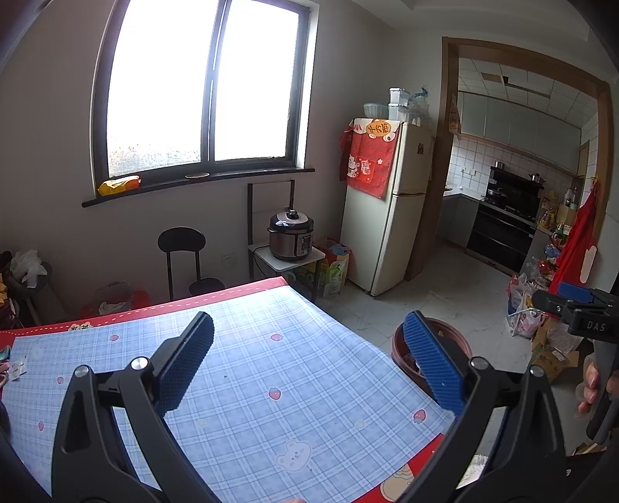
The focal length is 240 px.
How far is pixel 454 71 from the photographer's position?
1.34 metres

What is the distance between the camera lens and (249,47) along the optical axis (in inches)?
44.80

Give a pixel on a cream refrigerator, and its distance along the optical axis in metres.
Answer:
[394,209], 1.553 metres

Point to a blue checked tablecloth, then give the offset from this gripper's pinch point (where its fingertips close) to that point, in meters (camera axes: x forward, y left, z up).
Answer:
(247,387), offset (0.283, 0.126, -0.248)

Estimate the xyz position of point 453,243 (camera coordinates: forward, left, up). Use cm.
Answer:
(301.8, -209.1, 7.2)

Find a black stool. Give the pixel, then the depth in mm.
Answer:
(181, 240), 995 mm

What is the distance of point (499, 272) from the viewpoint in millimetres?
2422

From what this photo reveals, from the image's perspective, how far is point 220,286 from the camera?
1.43m

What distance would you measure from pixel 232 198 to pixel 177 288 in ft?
2.29

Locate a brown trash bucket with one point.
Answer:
(455, 334)

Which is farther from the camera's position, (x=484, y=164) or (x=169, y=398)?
(x=484, y=164)

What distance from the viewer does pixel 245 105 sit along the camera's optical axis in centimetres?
135.5

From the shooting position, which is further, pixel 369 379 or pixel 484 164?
pixel 484 164

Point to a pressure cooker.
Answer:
[290, 235]

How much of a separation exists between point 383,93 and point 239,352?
232.2 centimetres

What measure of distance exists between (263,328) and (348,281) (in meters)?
1.59

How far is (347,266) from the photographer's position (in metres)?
1.93

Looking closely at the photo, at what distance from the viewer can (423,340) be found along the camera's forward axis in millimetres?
92

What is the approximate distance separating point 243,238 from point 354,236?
2.855 feet

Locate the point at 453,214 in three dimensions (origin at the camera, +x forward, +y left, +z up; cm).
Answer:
(290.6, -203.0, 47.9)

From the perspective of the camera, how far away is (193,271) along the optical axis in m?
1.44

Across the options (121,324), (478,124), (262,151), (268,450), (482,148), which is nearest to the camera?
(268,450)
